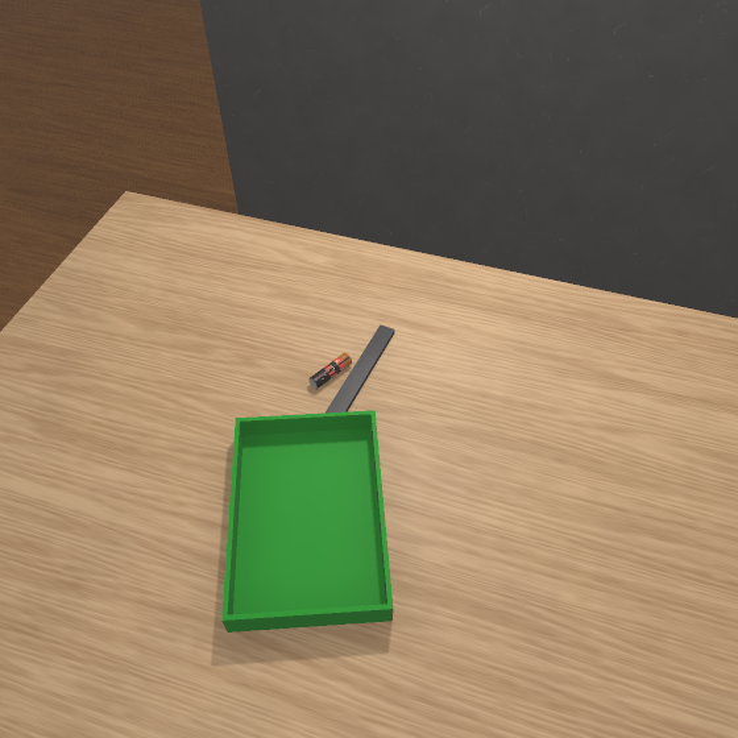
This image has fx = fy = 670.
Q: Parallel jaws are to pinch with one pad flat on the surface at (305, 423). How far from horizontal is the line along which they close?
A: 2 deg
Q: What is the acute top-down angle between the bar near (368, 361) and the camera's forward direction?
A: 25 deg
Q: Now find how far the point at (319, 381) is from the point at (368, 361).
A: 5.9 cm
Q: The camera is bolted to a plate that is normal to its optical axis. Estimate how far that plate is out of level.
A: 39 deg
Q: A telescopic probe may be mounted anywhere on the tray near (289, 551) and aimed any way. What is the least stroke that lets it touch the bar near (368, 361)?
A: 0.4 cm
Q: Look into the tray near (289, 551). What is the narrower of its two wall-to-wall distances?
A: 12.6 cm
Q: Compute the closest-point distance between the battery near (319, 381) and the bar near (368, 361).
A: 0.5 cm
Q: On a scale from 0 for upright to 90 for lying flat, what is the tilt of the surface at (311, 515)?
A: 90 deg
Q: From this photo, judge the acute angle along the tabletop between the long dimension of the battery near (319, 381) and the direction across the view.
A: 45 deg
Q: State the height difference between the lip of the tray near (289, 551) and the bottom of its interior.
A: 2.4 cm
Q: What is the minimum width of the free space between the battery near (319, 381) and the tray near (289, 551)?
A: 4.8 cm
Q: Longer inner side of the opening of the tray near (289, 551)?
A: 18.5 cm
